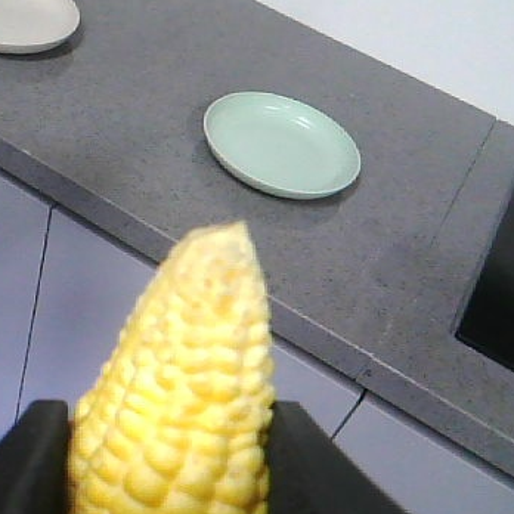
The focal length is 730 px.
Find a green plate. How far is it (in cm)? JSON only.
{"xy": [281, 146], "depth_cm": 90.6}
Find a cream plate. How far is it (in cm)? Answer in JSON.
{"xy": [6, 11], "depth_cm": 97.3}
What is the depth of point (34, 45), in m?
0.90
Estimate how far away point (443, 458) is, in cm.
72.8
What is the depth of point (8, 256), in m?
0.93
